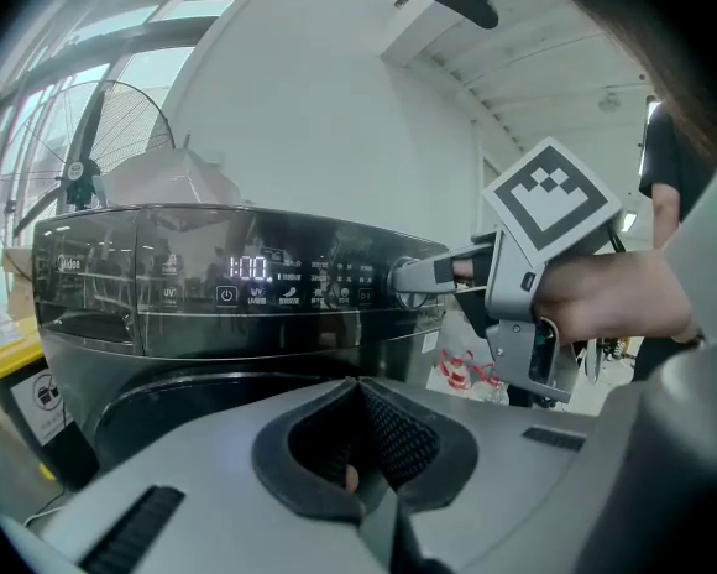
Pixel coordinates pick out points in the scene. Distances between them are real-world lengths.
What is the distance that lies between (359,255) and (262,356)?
14.0cm

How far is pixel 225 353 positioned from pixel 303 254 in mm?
116

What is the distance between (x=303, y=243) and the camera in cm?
16.5

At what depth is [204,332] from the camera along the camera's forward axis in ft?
0.431

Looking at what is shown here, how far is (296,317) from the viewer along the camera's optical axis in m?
0.169

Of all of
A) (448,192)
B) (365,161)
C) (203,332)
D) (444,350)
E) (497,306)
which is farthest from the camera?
(448,192)

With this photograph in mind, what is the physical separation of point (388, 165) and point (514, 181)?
1164 mm

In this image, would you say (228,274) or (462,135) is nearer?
(228,274)

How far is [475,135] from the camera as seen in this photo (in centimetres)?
141.3

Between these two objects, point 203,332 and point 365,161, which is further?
point 365,161

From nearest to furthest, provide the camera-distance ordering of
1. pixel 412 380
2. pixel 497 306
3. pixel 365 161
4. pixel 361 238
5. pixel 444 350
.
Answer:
pixel 497 306 < pixel 361 238 < pixel 412 380 < pixel 365 161 < pixel 444 350

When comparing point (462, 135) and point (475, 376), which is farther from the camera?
point (462, 135)

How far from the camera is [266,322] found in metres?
0.156

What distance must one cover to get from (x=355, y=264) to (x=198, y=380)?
0.183 meters

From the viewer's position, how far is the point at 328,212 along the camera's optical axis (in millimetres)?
917

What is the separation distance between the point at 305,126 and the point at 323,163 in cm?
22.3

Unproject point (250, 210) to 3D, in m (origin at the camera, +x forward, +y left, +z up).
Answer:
(0.140, 0.092, 0.065)

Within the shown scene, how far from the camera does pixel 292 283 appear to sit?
0.538 ft

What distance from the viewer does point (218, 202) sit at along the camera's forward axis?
201 millimetres

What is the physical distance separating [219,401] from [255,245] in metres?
0.144

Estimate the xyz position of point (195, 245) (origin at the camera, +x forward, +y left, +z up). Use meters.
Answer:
(0.121, 0.131, 0.034)

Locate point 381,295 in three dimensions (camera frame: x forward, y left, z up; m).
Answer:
(0.216, -0.027, -0.009)

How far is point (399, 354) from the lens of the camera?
250mm
